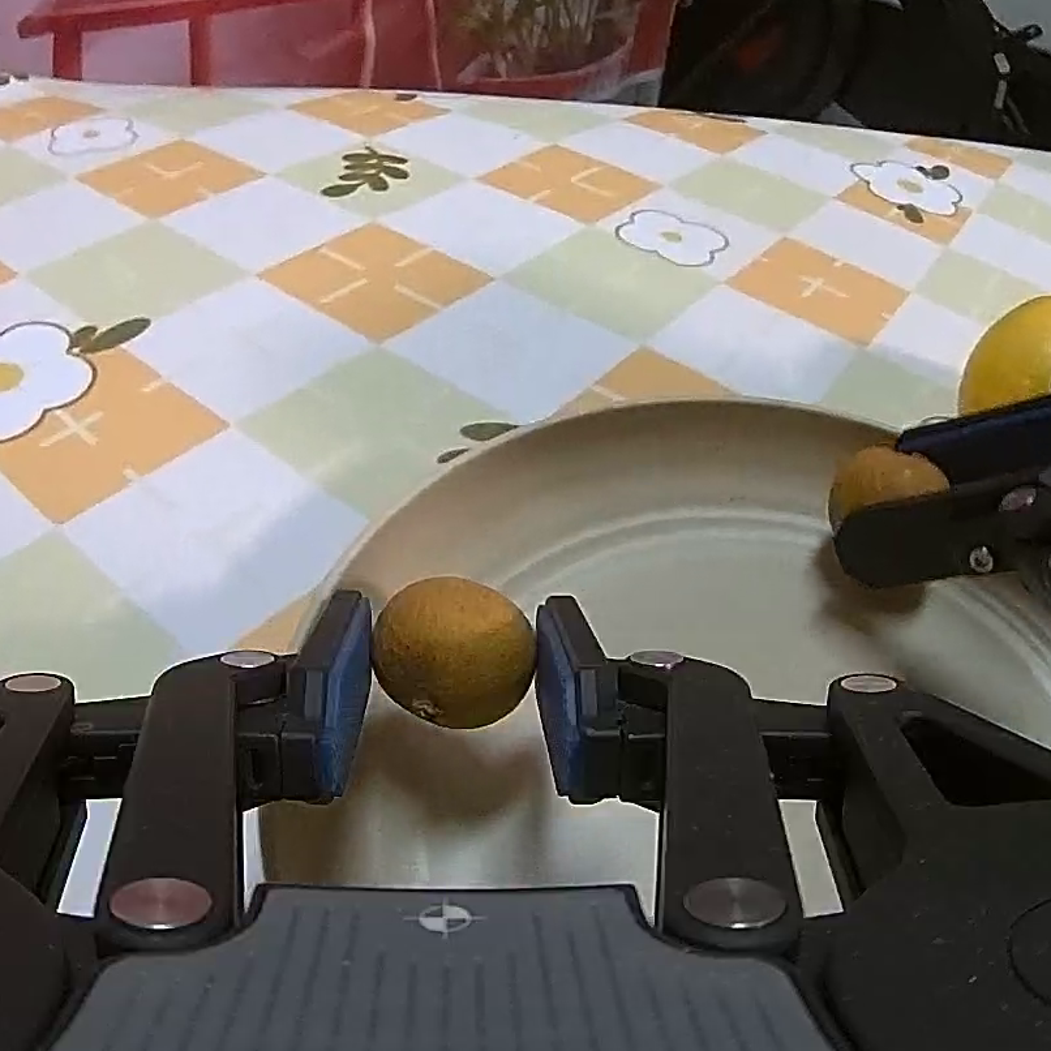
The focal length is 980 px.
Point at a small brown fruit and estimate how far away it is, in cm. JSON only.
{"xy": [451, 650], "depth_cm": 14.8}
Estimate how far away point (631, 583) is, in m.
0.210
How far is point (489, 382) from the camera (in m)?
0.278
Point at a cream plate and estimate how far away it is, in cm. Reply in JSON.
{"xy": [677, 549], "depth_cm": 21.8}
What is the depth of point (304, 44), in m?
0.861
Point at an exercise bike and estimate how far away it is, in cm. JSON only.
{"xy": [906, 39], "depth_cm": 118.5}
